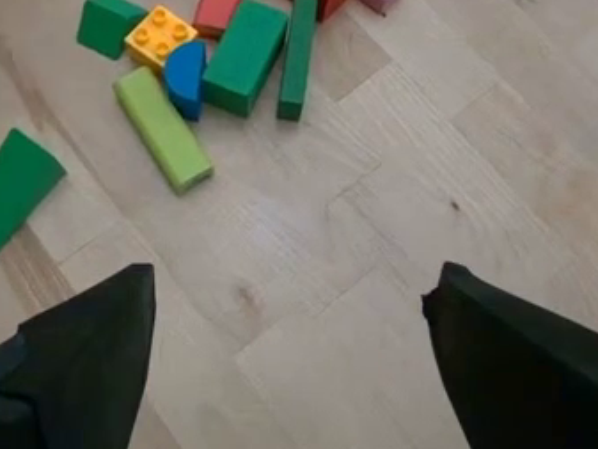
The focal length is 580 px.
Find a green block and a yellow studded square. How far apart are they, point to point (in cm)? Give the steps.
Green block: at (23, 173), depth ≈ 31.9 cm
Yellow studded square: at (162, 31), depth ≈ 34.3 cm
Offset across the image ≈ 11.3 cm
Depth offset = 34.3 − 31.9 = 2.4 cm
Straight-line distance = √(offset across the image² + depth offset²) = √(11.3² + 2.4²) = 11.6 cm
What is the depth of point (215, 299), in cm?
31.4
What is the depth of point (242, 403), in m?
0.298
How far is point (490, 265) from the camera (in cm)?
32.1
